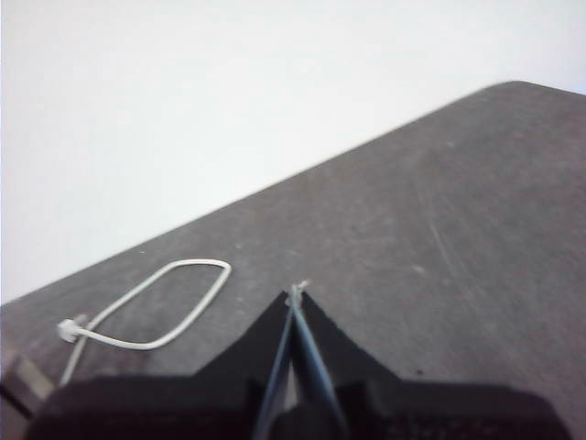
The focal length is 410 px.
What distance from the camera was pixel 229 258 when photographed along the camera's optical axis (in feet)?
1.975

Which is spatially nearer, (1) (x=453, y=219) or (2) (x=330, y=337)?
(2) (x=330, y=337)

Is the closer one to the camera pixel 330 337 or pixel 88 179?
pixel 330 337

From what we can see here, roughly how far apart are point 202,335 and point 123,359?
108 mm

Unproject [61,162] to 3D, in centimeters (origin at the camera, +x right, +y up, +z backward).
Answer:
(-41.9, 9.8, -72.9)

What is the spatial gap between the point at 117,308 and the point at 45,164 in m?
0.311

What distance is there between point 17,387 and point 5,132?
0.535 meters

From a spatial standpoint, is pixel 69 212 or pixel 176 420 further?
pixel 69 212

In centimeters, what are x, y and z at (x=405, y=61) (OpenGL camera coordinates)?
(18.2, 27.3, -72.0)

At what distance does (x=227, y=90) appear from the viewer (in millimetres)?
706

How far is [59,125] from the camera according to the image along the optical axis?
0.701 meters

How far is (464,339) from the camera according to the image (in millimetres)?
325

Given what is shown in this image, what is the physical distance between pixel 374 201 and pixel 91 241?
561 millimetres

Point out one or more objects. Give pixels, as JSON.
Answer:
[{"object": "cable", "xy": [157, 307]}]

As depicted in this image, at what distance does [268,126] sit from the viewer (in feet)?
2.436

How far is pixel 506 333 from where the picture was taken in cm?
31.4

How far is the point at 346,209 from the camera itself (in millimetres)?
583

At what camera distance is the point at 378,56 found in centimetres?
71.1
